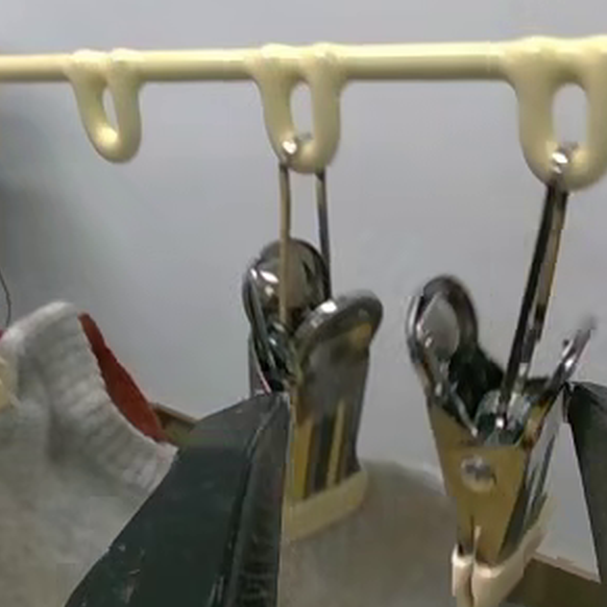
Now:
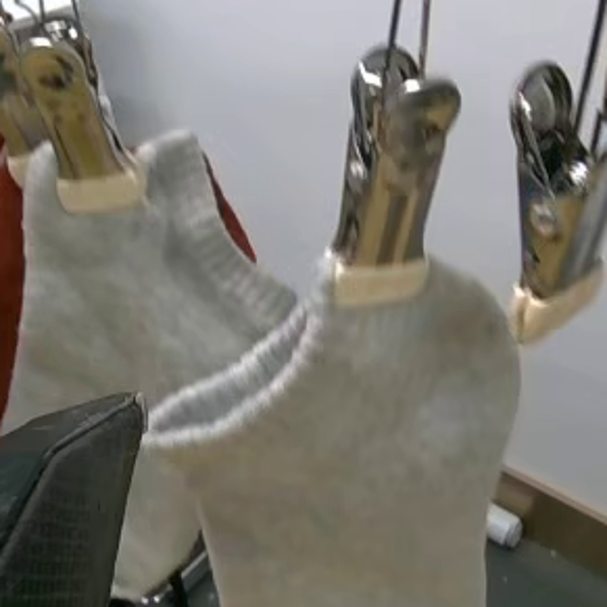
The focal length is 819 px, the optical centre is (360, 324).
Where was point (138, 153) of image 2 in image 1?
[2, 343]
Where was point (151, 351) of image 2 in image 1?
[41, 573]
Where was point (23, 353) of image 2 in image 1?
out of view
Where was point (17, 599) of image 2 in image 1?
on the gripper
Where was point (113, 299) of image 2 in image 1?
out of view
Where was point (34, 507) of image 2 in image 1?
on the gripper
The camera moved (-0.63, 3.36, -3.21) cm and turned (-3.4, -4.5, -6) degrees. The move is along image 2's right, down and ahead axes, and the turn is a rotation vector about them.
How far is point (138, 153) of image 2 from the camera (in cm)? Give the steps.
Match in image 1: (2, 343)
Lens distortion: small
With the camera's turn undone = (2, 343) rotated by (3.4, 4.5, 6) degrees = (78, 261)
Parallax in y = 261 - 153 = 108 px
Pixels from centre = 261 - 324 = -63 px
Depth = (focal length · move down - pixels from centre · move ahead) / parallax = (819 · 3.36 - (-63) · (-3.21)) / 108 = (2751.84 - 202.23) / 108 = 2549.61 / 108 = 23.6 cm
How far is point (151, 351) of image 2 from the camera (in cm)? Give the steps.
Match in image 1: (41, 573)
Lens distortion: small
With the camera's turn undone = (41, 573) rotated by (3.4, 4.5, 6) degrees = (96, 485)
Parallax in y = 485 - 351 = 134 px
Pixels from centre = 485 - 324 = 161 px
Depth = (focal length · move down - pixels from centre · move ahead) / parallax = (819 · 3.36 - 161 · (-3.21)) / 134 = (2751.84 - (-516.81)) / 134 = 3268.65 / 134 = 24.4 cm
